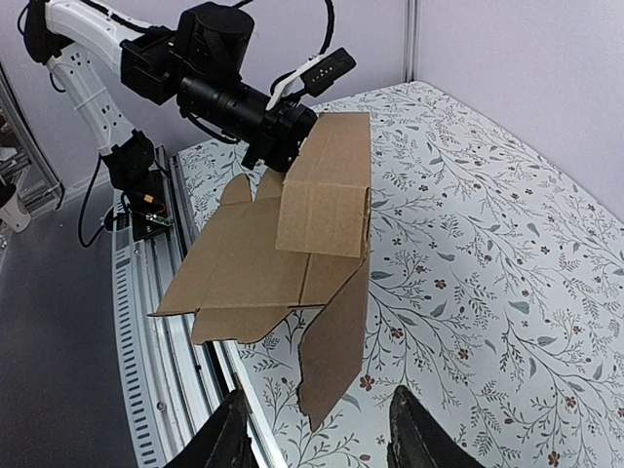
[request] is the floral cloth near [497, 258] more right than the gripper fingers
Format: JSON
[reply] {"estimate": true}
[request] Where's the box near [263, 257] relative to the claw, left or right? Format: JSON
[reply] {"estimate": "left"}
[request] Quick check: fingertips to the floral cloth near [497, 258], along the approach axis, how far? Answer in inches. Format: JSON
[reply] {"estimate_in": 12.7}
